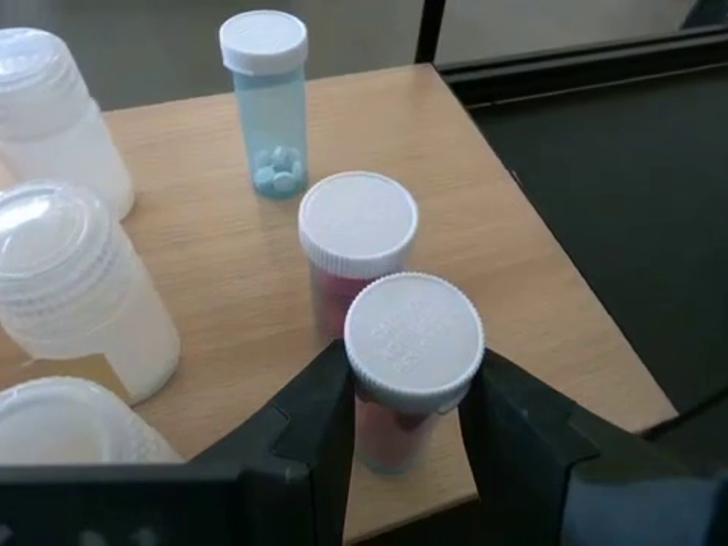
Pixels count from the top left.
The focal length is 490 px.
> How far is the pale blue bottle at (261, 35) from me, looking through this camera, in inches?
5.8 in.
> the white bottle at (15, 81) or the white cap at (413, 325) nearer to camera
The white cap.
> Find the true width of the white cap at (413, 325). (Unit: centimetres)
2.5 cm.
